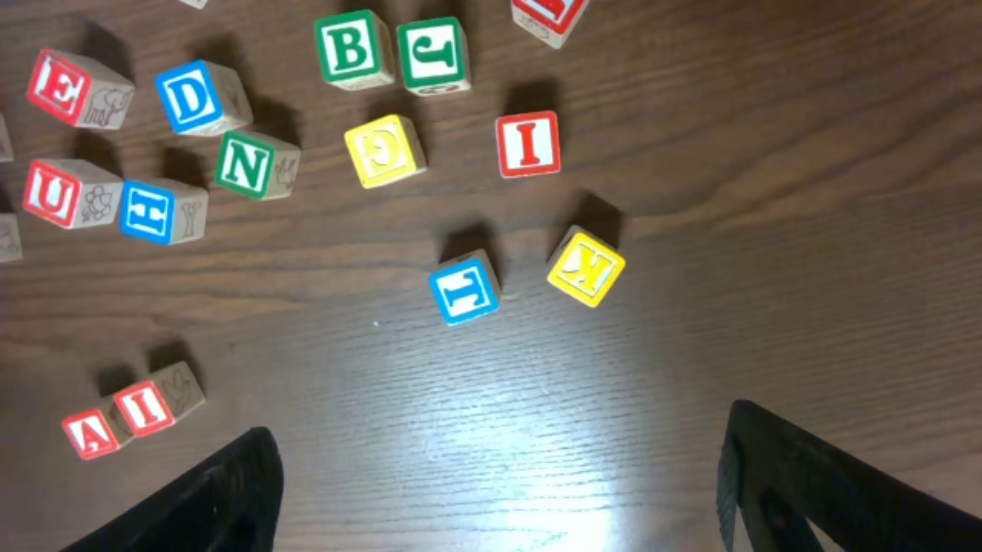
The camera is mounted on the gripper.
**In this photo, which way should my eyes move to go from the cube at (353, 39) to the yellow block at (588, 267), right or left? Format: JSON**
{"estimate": "right"}

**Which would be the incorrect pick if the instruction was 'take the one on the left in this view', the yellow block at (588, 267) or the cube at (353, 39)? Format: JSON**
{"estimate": "the yellow block"}

